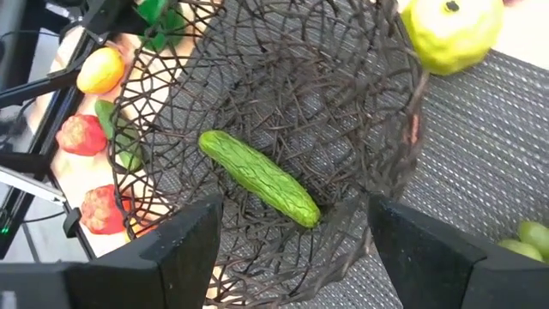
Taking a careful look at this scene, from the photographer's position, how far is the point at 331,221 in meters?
0.292

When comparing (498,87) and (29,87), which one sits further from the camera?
(29,87)

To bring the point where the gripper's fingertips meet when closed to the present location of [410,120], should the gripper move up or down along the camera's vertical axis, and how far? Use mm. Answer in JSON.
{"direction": "up", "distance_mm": 41}

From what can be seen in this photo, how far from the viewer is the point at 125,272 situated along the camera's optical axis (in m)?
0.047

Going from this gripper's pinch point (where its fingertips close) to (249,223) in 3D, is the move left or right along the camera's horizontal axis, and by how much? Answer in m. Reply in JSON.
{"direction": "left", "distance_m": 0.039}

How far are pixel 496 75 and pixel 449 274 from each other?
255 mm

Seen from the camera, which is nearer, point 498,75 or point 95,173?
point 498,75

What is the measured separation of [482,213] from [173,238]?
0.865 feet

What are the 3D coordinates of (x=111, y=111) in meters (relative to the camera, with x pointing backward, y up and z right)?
(-0.476, 0.078, -0.279)

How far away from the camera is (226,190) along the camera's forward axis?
14.12 inches

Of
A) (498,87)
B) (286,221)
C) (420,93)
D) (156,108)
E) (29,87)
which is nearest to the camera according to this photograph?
(420,93)

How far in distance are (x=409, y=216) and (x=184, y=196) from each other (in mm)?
313

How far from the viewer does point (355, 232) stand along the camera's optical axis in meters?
0.281

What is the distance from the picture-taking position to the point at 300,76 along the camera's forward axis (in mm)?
333

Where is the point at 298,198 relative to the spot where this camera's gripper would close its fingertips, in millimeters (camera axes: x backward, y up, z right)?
(-164, -23, 15)

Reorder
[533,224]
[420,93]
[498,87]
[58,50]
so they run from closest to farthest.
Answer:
[420,93] < [533,224] < [498,87] < [58,50]

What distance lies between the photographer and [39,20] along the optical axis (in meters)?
0.681

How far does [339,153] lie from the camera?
0.301 meters

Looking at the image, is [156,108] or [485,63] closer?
[485,63]

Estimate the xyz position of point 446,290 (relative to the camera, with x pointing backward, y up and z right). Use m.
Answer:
(-0.067, -0.033, 0.042)

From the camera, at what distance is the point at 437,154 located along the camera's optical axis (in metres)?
0.256

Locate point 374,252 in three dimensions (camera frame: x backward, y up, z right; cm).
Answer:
(-27.2, -9.5, 10.0)

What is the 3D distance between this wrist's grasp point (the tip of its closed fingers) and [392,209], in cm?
3.4

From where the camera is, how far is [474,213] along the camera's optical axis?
0.237m

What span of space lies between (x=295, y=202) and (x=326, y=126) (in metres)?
0.096

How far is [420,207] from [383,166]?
50 mm
